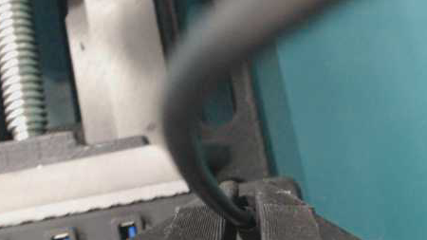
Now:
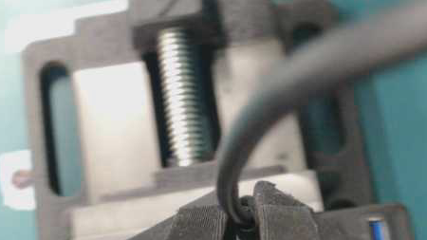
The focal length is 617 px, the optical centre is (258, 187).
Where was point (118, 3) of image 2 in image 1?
out of view
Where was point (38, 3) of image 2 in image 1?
out of view
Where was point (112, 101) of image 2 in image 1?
out of view
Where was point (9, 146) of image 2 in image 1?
out of view
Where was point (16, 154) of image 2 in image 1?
out of view
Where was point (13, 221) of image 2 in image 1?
out of view
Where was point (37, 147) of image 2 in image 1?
out of view
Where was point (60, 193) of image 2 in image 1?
out of view
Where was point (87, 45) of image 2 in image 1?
out of view
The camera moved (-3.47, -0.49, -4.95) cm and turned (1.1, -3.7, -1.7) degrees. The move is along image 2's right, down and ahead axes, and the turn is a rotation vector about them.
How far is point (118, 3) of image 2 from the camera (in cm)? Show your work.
Match in image 1: out of view, so can't triangulate
Depth: about 32.7 cm
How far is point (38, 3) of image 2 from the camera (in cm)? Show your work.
Match in image 1: out of view, so can't triangulate
Depth: about 32.7 cm
